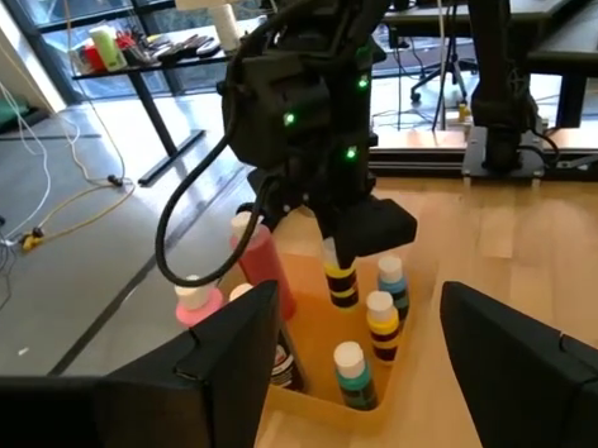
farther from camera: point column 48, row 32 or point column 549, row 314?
That's point column 48, row 32.
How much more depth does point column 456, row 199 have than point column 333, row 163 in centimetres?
Estimated 31.4 centimetres.
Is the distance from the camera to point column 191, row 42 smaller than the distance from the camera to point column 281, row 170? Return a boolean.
False
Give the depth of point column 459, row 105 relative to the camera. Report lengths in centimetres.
I'd say 244.6 centimetres.
